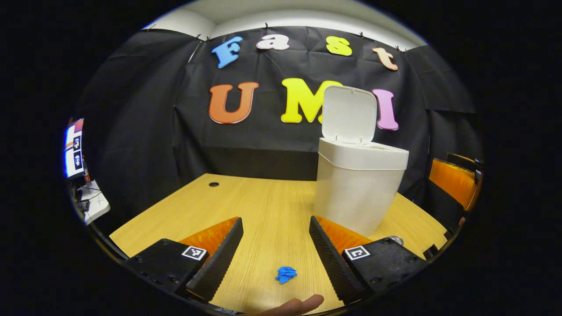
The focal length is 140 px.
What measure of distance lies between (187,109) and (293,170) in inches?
30.54

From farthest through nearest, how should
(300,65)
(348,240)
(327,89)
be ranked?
(300,65) → (327,89) → (348,240)

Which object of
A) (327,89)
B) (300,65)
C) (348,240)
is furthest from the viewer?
(300,65)

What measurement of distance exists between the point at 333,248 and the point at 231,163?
0.760m

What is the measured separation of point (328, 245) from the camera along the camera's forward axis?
0.084 meters

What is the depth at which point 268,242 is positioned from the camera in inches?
11.87

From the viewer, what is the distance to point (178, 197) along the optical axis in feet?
1.439

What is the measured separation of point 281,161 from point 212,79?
0.747 meters

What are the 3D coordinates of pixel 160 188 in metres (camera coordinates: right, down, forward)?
(-0.742, 0.191, 0.629)

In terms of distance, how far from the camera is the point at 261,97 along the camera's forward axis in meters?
0.704

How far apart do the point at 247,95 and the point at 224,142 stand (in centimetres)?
33.7

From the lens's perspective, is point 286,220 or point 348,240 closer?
point 348,240

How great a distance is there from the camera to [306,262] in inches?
9.21

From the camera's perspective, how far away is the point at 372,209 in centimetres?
24.4

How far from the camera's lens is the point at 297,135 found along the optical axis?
2.399 feet

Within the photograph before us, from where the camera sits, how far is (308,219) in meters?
0.402

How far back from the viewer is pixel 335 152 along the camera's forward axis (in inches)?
9.61

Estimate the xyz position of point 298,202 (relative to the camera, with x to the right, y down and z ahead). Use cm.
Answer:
(7.3, 17.9, 50.4)

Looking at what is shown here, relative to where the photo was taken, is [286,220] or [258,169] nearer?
[286,220]

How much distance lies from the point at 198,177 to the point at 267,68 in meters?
0.880

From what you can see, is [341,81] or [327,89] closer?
[327,89]

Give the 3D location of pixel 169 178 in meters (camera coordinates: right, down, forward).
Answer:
(-0.716, 0.131, 0.704)

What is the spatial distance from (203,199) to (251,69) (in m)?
0.841
